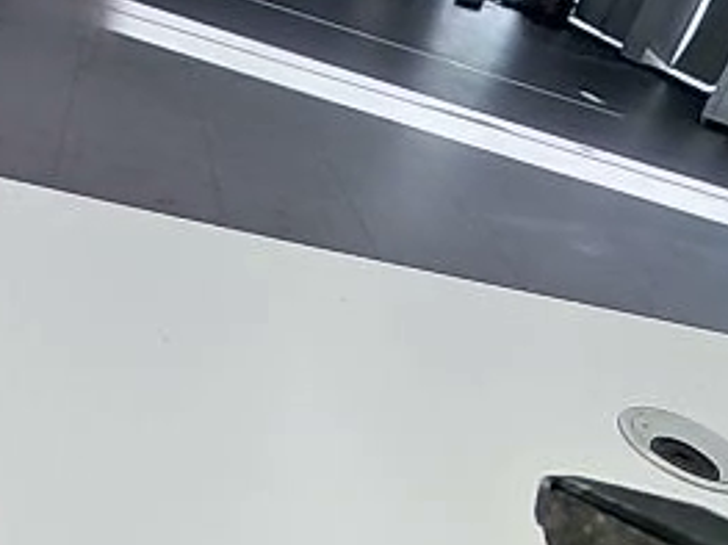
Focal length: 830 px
> Please report the distance between the lens and the point at (225, 358). Give it in centimetres. Leave out the unit.
31.8
> Please report the distance between the lens and the point at (89, 217). Give it in centimetres. Leave out the unit.
38.5
> Please report the distance between the lens and the point at (31, 502). Give it in centimetres. Leave out the unit.
21.4
> Please report the distance between the lens and the point at (256, 504). Give it in centimetres. Leave out the unit.
24.5
